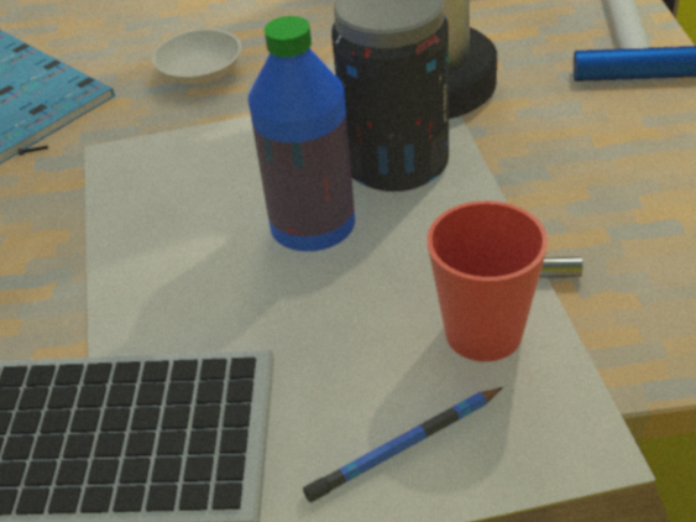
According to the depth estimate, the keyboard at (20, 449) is 578 millimeters from the camera.
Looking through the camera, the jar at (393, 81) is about 680 millimeters away.
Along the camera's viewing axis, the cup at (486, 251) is 630 millimeters out.
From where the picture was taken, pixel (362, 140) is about 725 millimeters away.
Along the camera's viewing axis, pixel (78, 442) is 579 millimeters out.
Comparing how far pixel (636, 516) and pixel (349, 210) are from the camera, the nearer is pixel (349, 210).
